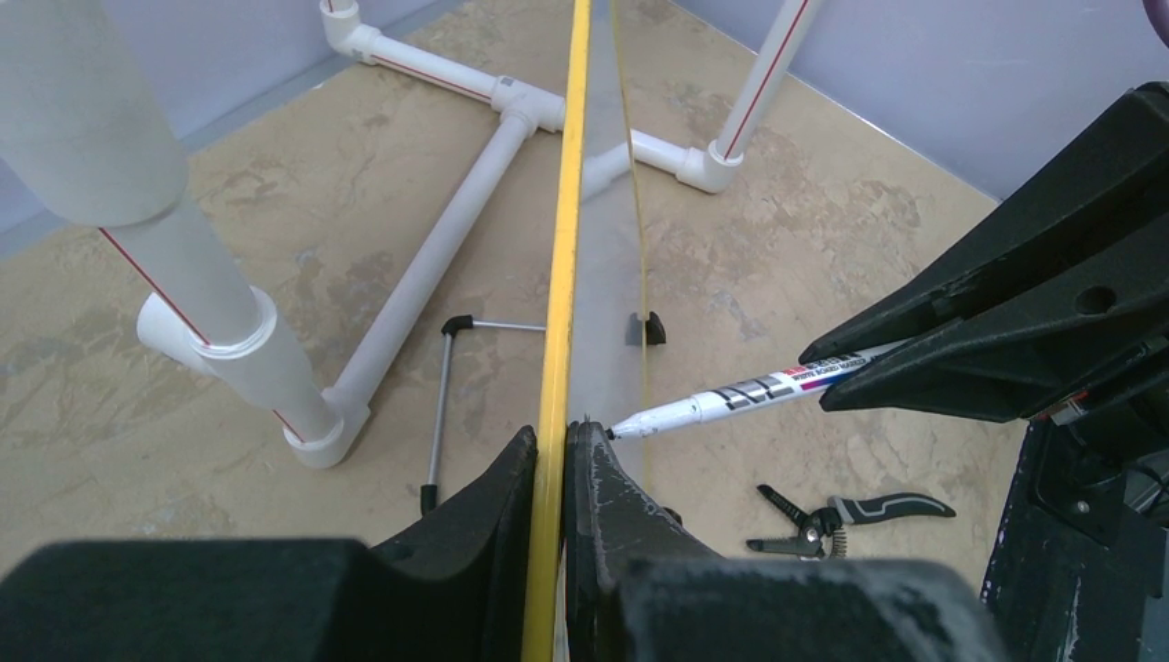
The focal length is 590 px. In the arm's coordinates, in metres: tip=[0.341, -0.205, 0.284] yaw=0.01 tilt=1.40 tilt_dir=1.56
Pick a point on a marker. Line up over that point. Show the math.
Marker: at (745, 396)
Going straight down, the gripper lands at: (561, 433)
Gap right in the picture: about 0.061 m
Gap up in the picture: about 0.027 m
Picture right, in the arm's axes = (cos(yaw), sin(yaw)) = (cos(0.01), sin(0.01)) = (1.000, 0.010)
Picture up, in the arm's axes = (-sin(yaw), cos(yaw)) = (-0.010, 1.000)
Move = gap right * picture right + gap up * picture up = 0.061 * (1.000, 0.010) + 0.027 * (-0.010, 1.000) = (0.061, 0.028) m
Goal = tip + move = (0.341, -0.205) + (0.061, 0.028) = (0.402, -0.177) m
Length of the move = sqrt(0.061^2 + 0.028^2) = 0.067 m
Lined up before moving (within 0.02 m)? 0.067 >= 0.02, so no
